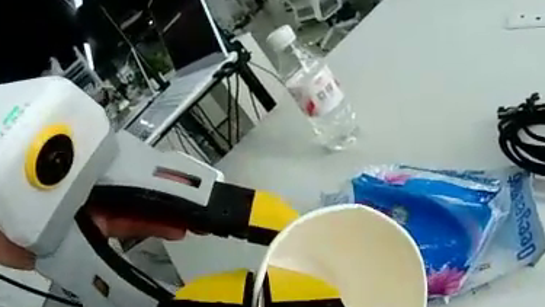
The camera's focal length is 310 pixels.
### Reading the image line by line, starting at the top like a page of text, which of the white paper cup or the bottle at [303, 70] comes later?
1. the bottle
2. the white paper cup
2.

### First claim: the white paper cup is closer to the camera than the bottle at [303, 70]. Second claim: the bottle at [303, 70] is closer to the camera than the white paper cup. Which should be accepted, the second claim or the first claim?
1. the second claim
2. the first claim
2.

